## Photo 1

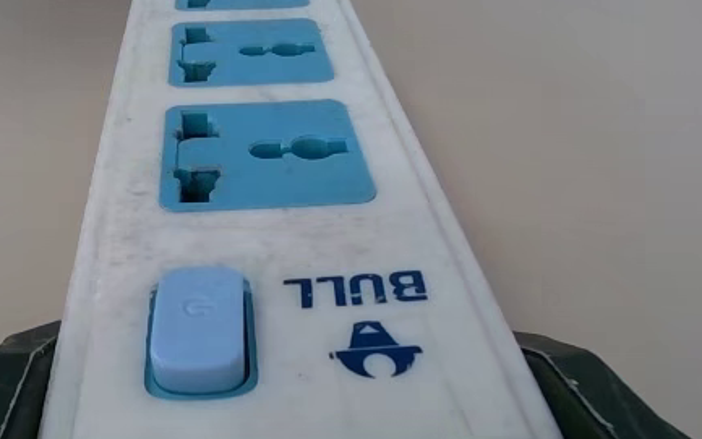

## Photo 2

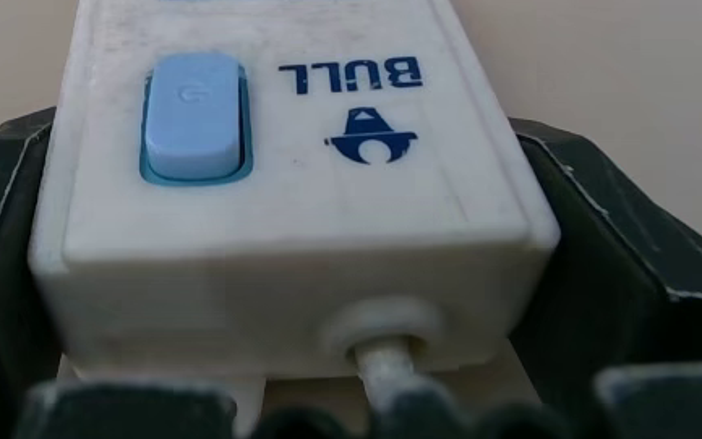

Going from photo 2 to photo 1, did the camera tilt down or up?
up
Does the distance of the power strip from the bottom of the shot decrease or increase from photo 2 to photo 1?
decrease
